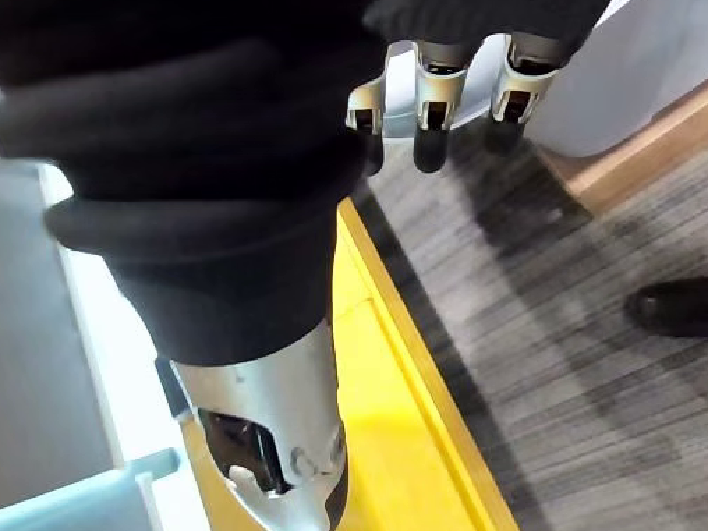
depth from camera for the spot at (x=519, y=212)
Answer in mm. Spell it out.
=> six hundred eight millimetres
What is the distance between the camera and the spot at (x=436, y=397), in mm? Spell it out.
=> five hundred three millimetres
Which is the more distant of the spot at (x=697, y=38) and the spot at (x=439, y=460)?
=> the spot at (x=439, y=460)
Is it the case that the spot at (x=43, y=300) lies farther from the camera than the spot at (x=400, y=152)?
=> yep
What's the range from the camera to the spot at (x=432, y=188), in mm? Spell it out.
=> six hundred ninety-one millimetres
